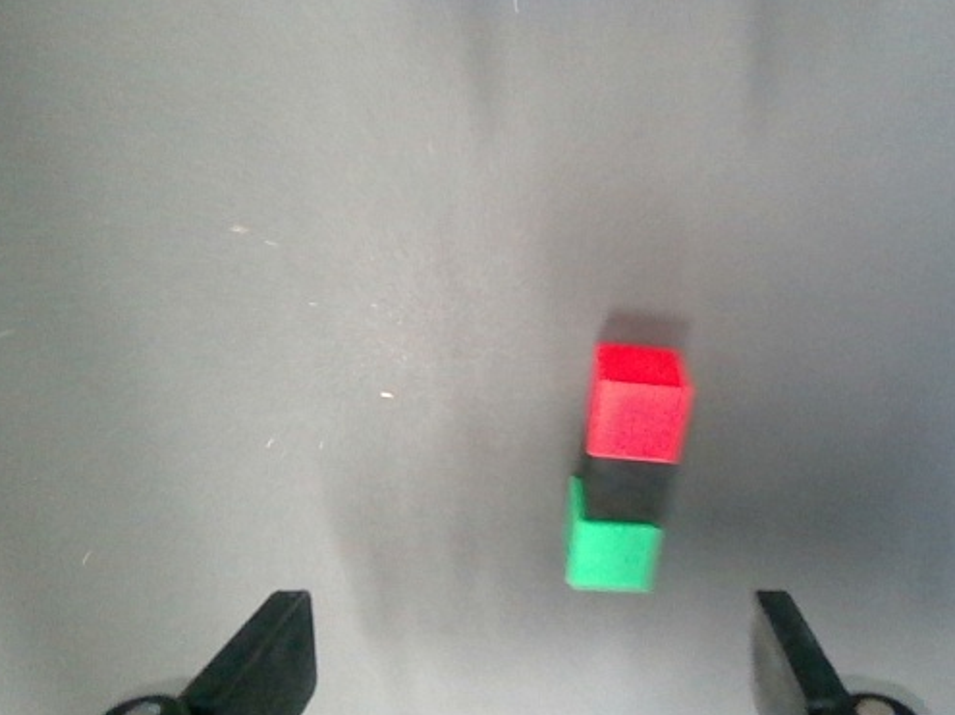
**Question:** How wide should I open the fingers to get around the red block near (x=641, y=386)? [mm]
**Answer:** 37 mm

**Question:** What's the camera's distance to the red block near (x=641, y=386)? [mm]
**Answer:** 279 mm

